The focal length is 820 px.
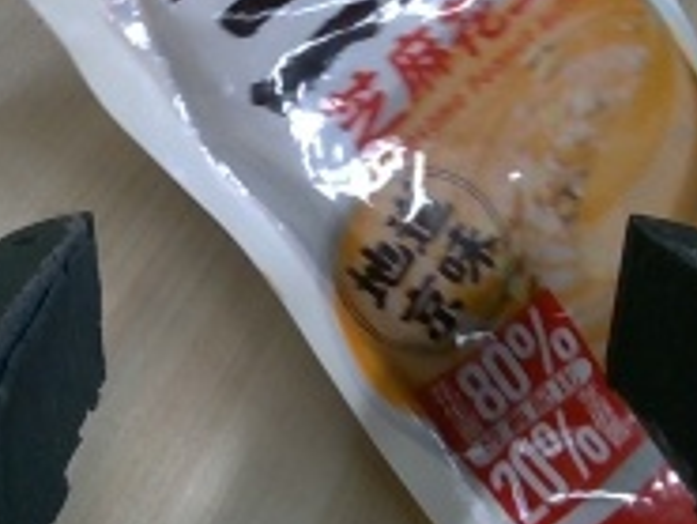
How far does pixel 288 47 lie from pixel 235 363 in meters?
0.05

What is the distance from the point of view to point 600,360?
0.11 metres

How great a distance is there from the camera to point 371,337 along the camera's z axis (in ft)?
0.36

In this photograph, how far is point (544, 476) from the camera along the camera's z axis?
0.12 meters

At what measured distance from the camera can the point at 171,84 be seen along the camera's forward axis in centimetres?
9.6

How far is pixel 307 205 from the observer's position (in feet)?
0.33

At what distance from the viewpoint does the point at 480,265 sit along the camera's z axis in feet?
0.35

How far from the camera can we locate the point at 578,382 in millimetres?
116

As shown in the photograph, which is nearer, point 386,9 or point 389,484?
point 386,9

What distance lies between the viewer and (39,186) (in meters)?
0.12

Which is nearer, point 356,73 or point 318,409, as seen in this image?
point 356,73

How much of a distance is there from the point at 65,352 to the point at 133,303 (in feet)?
0.13

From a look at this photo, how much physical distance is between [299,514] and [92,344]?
4.4 centimetres

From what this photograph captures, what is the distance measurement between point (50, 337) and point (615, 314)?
0.208ft

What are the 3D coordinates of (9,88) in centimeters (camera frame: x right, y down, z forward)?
(-5.4, -2.8, 12.5)

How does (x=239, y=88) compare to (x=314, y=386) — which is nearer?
(x=239, y=88)

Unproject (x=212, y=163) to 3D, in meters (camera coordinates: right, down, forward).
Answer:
(-0.017, -0.012, 0.098)

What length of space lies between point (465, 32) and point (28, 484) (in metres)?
0.07

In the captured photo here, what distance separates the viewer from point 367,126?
0.334ft

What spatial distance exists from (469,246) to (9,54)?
3.13 inches

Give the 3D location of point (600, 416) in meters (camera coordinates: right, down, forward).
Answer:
(0.035, 0.021, 0.118)
